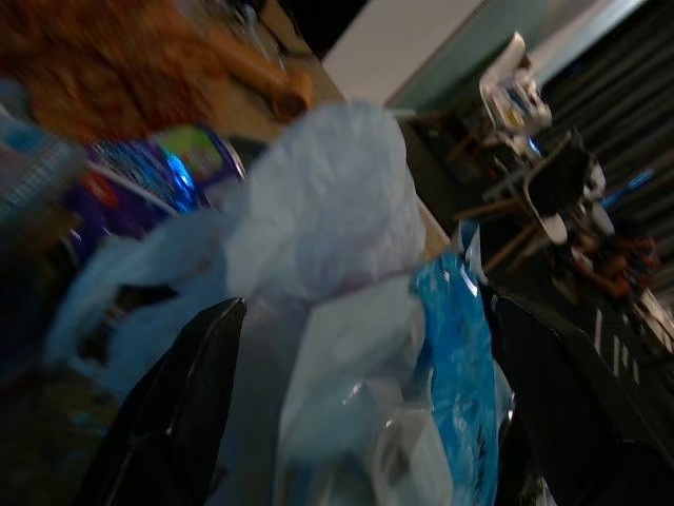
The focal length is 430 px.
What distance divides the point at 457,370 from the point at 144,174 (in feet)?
0.588

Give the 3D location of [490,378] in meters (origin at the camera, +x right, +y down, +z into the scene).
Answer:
(0.041, 0.036, 0.110)

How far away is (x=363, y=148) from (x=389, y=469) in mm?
92

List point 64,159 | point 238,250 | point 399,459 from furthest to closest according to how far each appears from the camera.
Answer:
point 64,159 > point 238,250 > point 399,459

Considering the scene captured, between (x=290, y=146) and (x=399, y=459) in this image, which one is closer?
(x=399, y=459)

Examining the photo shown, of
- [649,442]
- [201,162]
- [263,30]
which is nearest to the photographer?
[649,442]

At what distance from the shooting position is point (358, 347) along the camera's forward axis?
0.100 meters

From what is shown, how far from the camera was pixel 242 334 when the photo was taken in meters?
0.110

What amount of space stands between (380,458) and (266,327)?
0.044 m

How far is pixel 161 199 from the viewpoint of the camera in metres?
0.214

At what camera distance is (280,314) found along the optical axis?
114 millimetres

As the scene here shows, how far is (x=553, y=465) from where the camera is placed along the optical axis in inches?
3.08

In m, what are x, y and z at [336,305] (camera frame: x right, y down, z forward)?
(0.001, 0.016, 0.110)

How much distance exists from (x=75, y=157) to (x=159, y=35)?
14.6 cm

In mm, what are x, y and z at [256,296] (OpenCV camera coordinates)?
(-21, 14, 115)

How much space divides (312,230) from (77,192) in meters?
0.119

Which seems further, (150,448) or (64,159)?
(64,159)

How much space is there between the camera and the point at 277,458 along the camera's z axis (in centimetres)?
8.9

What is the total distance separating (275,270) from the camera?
119mm

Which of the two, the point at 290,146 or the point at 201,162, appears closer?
the point at 290,146

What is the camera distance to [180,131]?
23.4cm

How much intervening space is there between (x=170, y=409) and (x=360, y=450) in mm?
39

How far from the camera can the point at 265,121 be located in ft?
1.462
